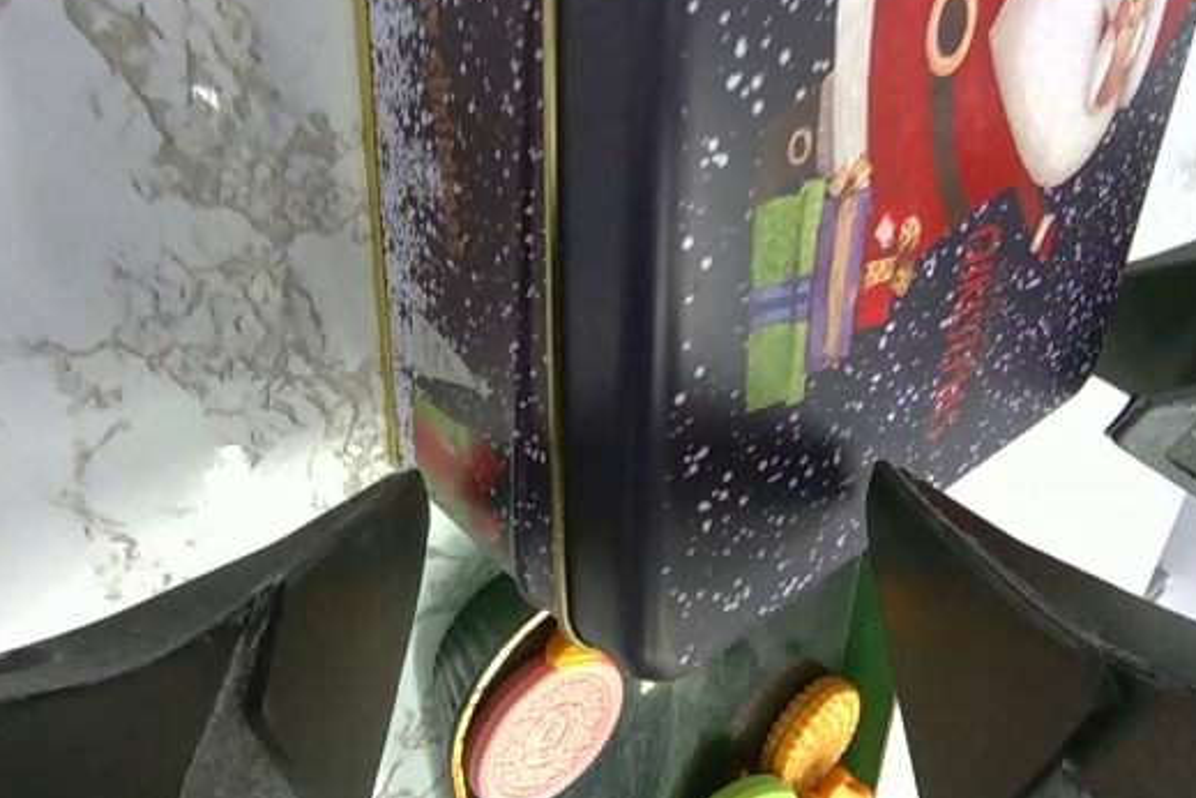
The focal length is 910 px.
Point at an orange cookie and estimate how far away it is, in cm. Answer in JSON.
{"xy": [810, 739], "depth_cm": 32.2}
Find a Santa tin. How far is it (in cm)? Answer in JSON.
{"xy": [773, 111], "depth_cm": 10.0}
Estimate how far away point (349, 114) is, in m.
0.141
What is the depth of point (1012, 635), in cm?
9.0
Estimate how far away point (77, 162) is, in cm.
11.9
